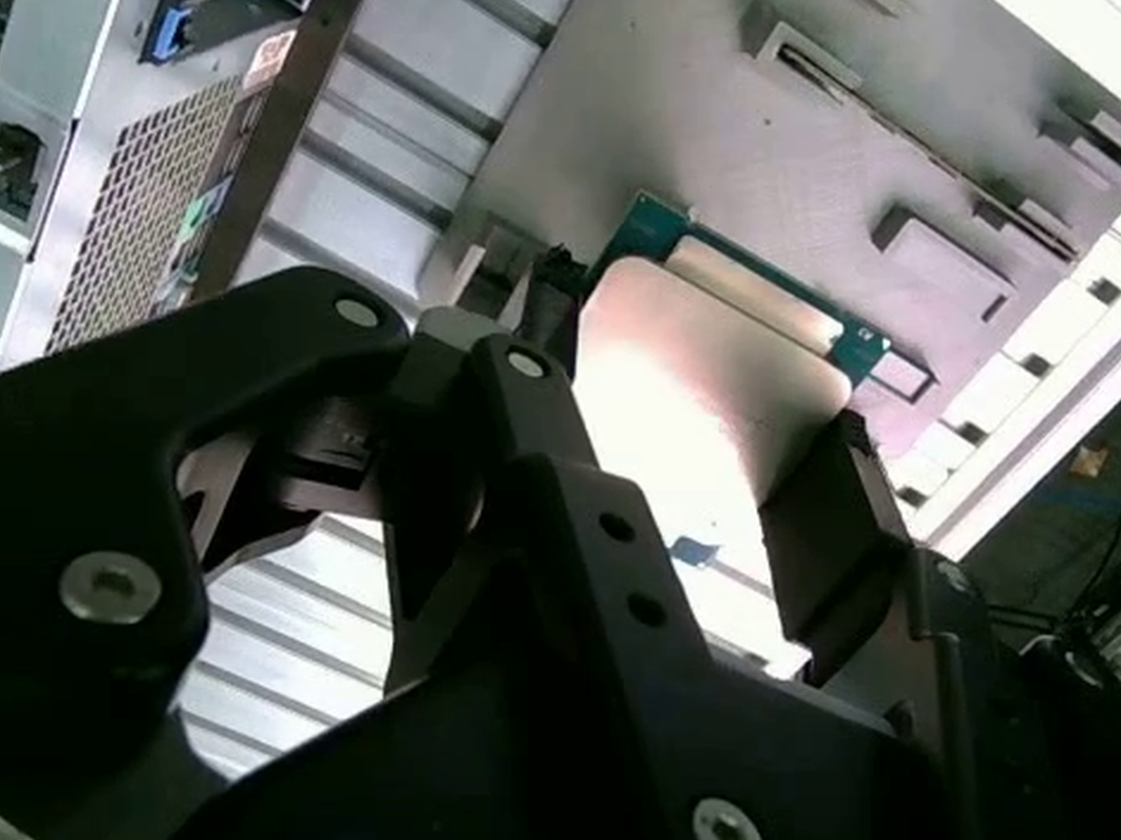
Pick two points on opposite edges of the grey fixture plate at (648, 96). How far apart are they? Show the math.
Real size ≈ 21.2 cm
Edge pixels: (554, 39), (1032, 306)
Size in pixels = √((1032 − 554)² + (306 − 39)²) = 548 px
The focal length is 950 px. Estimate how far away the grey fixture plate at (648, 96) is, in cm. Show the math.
Depth = focal length × real size ÷ size in pixels = 950 × 21.2 ÷ 548 = 36.8 cm
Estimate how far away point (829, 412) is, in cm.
15.2
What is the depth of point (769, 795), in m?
0.07
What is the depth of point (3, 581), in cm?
6.2
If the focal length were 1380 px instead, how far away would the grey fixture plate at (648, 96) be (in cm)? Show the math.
Depth = focal length × real size ÷ size in pixels = 1380 × 21.2 ÷ 548 = 53.4 cm
